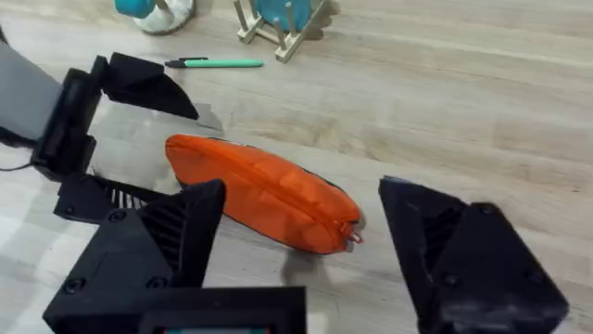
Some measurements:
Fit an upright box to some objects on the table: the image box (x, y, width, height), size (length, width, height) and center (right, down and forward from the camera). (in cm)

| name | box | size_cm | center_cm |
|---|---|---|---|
| orange pencil case | [166, 135, 195, 118] | [21.5, 7.5, 9.6] | [-3.6, 3.0, 37.5] |

